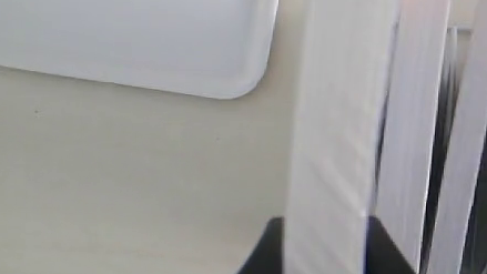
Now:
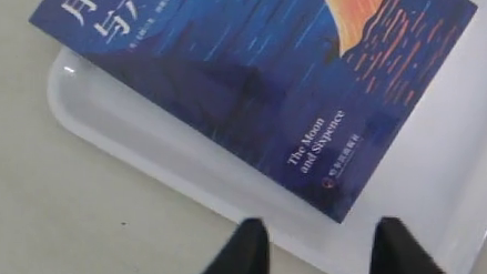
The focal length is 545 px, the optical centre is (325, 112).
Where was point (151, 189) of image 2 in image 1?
[49, 80]
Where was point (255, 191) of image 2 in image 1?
[117, 58]
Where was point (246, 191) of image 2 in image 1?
[111, 60]
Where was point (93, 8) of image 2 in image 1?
out of view
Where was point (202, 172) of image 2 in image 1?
[78, 57]
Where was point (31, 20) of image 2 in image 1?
out of view
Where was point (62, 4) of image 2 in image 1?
out of view
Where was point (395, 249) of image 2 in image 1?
on the gripper
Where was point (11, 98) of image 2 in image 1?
out of view
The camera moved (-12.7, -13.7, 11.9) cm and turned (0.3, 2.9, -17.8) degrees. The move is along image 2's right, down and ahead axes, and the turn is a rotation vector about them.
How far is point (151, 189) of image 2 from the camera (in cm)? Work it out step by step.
Same point in image 1: (49, 80)
Lens distortion: small
Corrected for the turn = (49, 80) rotated by (-0.3, -2.9, 17.8) degrees = (37, -7)
Shift in y = -7 - 189 = -196 px
Pixels from centre = -7 - 112 = -119 px
Depth = (focal length × move down - pixels from centre × move ahead) / shift = (545 × (-13.7) - (-119) × 11.9) / (-196) = (-7466.5 - (-1416.1)) / (-196) = -6050.4 / (-196) = 30.9 cm
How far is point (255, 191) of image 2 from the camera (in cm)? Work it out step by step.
Same point in image 1: (117, 58)
Lens distortion: small
Corrected for the turn = (117, 58) rotated by (-0.3, -2.9, 17.8) degrees = (112, -7)
Shift in y = -7 - 191 = -198 px
Pixels from centre = -7 - 112 = -119 px
Depth = (focal length × move down - pixels from centre × move ahead) / shift = (545 × (-13.7) - (-119) × 11.9) / (-198) = (-7466.5 - (-1416.1)) / (-198) = -6050.4 / (-198) = 30.6 cm
